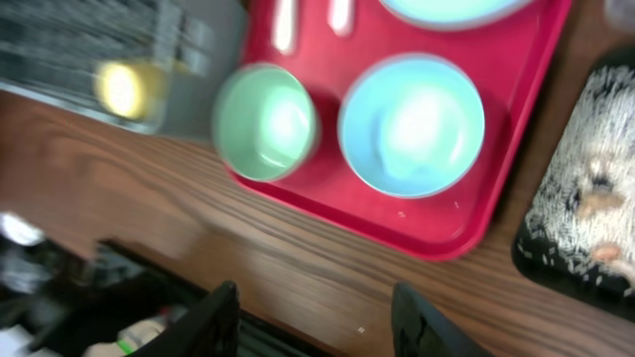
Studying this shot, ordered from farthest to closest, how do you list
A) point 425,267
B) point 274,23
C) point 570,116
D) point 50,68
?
point 50,68, point 274,23, point 425,267, point 570,116

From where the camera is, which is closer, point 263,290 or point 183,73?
point 183,73

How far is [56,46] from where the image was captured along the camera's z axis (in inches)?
20.87

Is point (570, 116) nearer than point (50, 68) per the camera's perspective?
Yes

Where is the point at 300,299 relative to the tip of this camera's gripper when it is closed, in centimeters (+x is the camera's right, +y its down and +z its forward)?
(-1.7, 11.0, 28.5)

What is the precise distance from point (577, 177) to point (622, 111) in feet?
0.188

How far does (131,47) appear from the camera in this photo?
0.460 m

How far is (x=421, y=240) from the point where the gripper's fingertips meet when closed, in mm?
246

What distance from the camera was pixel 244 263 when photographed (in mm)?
413

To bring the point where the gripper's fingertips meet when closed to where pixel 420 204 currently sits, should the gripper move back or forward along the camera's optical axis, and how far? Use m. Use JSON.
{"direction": "forward", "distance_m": 0.221}

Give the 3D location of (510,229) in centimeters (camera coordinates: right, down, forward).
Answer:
(17.5, 4.6, 28.5)

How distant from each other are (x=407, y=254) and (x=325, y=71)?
0.694ft

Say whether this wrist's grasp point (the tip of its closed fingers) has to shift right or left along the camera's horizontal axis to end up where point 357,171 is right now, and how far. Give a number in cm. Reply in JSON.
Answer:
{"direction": "right", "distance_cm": 3.9}

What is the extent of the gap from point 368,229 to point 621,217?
0.202 meters

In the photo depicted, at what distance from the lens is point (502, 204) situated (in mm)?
286

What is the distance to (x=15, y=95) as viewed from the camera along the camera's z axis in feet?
2.084

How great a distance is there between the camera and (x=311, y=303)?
0.374m

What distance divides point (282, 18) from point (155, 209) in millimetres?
326

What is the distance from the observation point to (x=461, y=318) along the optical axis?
305 millimetres

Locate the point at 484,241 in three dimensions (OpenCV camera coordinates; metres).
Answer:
(0.156, 0.059, 0.294)

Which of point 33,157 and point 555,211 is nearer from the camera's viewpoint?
point 555,211

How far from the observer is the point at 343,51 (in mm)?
343

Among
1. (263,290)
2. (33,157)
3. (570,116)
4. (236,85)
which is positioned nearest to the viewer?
(570,116)

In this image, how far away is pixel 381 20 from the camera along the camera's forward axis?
0.324 metres

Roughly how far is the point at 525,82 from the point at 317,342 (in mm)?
341

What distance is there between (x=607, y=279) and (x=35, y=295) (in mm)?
542

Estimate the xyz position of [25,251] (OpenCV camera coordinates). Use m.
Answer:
(-1.404, 0.359, 1.548)
